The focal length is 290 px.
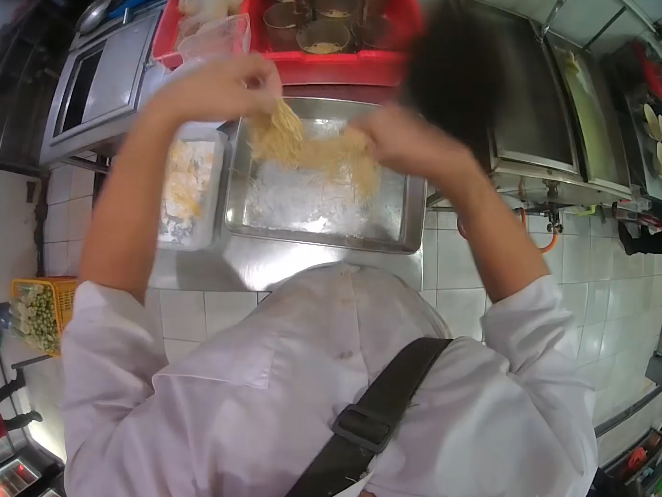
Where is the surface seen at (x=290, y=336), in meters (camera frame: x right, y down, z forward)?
(-0.035, 0.076, 0.244)

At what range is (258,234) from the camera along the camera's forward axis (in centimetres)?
56.1

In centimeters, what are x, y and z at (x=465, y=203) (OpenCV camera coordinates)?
(13.8, -4.7, 27.7)

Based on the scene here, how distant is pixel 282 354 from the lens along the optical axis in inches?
8.52

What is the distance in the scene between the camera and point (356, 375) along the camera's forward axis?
0.21m

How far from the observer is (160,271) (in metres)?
0.55

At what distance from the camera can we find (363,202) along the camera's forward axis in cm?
56.3

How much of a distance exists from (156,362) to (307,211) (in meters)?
0.40

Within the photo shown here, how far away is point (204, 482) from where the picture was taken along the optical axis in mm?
122

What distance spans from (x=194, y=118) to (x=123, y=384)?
0.798 ft

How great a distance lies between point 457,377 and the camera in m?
0.20

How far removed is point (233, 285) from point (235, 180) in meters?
0.21

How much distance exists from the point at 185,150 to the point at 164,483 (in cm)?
60.3

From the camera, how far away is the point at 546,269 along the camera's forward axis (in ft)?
0.93

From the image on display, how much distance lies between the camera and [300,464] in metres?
0.14

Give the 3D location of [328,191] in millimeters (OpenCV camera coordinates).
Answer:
(-5, -110, 563)
